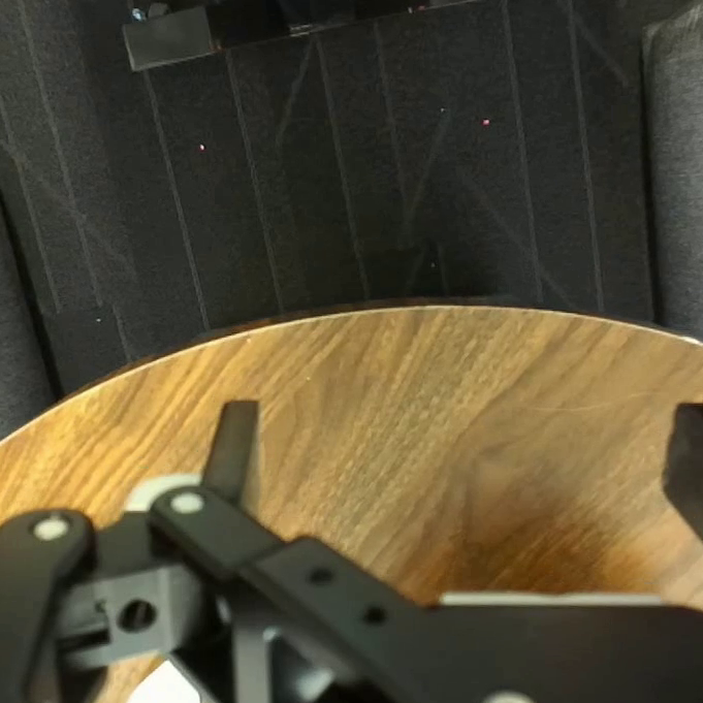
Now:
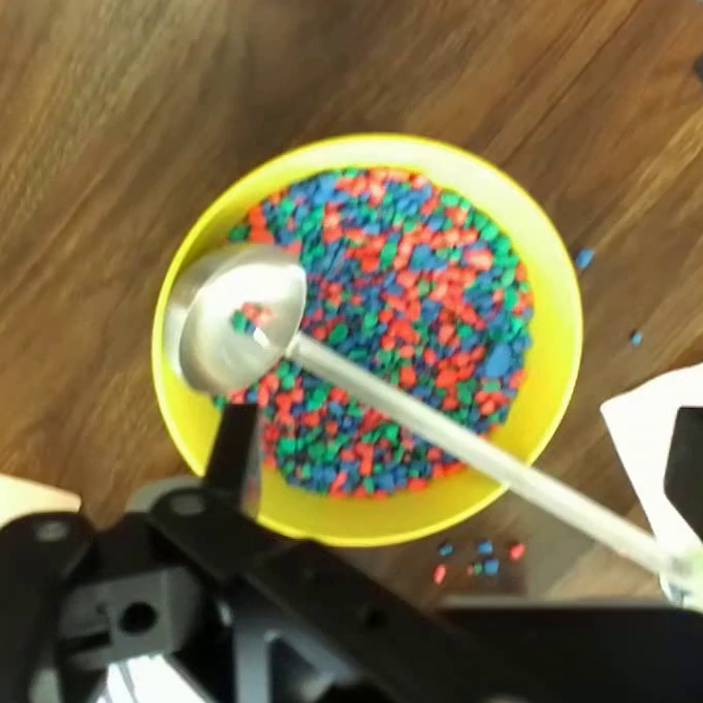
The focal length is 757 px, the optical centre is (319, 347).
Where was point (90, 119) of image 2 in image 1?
hidden
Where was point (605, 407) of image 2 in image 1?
out of view
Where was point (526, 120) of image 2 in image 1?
out of view
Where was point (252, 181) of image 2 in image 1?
hidden
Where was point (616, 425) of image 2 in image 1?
out of view
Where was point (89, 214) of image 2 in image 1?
hidden
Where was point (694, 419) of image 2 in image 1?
on the gripper
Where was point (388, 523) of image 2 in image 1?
out of view
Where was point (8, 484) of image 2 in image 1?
out of view
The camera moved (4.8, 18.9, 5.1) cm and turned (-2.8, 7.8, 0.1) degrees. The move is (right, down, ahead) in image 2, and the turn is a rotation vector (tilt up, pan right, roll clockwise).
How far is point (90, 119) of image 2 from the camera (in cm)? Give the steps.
Match in image 1: hidden, so can't triangulate
Depth by eye ≈ 32.9 cm
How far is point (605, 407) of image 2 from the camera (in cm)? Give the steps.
Match in image 1: out of view, so can't triangulate
Depth by eye ≈ 39.8 cm
